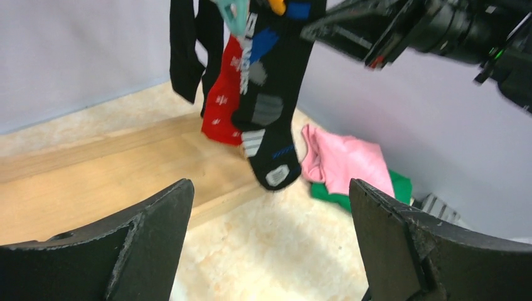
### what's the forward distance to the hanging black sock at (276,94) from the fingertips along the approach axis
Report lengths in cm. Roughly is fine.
20

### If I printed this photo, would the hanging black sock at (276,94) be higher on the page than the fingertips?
yes

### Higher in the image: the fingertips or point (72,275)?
the fingertips

